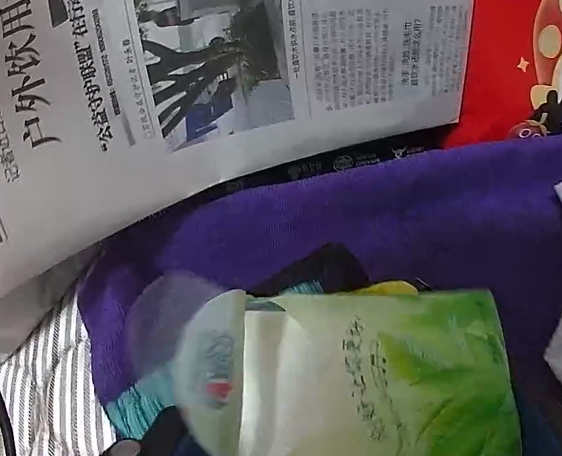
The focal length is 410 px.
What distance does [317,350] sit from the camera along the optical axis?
0.092 meters

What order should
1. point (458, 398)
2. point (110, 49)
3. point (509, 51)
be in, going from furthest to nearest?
point (509, 51) > point (110, 49) > point (458, 398)

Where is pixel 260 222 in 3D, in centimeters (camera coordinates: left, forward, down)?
(1.0, 19.5, -0.3)

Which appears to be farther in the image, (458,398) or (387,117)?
(387,117)

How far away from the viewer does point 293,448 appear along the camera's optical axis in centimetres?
8.1

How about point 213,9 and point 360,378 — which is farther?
point 213,9

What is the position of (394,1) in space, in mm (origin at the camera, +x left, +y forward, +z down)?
(-46, 160, -103)

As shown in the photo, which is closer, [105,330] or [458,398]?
[458,398]

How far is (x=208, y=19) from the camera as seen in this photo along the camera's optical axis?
0.154 m

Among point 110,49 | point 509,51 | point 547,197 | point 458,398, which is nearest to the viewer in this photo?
point 458,398

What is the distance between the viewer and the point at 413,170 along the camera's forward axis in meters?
0.198

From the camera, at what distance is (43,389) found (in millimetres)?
183

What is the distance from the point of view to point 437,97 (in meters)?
0.197

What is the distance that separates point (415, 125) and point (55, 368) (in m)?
0.234

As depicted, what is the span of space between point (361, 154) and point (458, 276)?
0.263ft

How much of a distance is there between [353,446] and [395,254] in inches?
5.03

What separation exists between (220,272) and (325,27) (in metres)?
0.121

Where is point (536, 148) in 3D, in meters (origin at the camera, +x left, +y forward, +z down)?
(-0.144, 0.200, -0.049)

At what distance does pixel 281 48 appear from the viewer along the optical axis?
16.8 centimetres

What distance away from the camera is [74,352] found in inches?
7.70

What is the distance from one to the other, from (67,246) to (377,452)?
0.135 metres

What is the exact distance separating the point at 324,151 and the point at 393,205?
0.044 meters

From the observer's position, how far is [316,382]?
0.287 ft
